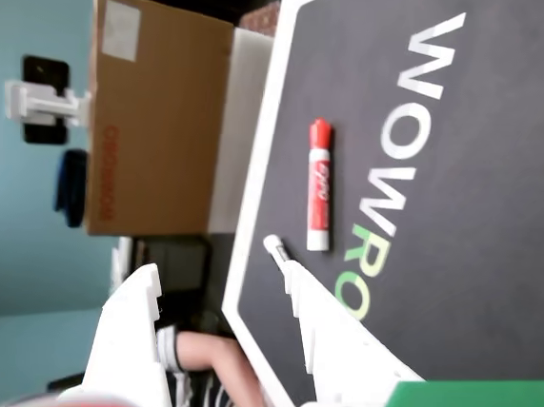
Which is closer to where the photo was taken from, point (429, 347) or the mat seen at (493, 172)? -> The mat seen at (493, 172)
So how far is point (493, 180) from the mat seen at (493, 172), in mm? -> 4 mm
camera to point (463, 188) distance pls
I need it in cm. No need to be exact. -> 14 cm
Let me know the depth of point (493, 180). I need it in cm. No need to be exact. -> 13 cm
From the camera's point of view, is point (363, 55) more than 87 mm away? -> Yes
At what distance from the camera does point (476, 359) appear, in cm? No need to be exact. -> 13 cm
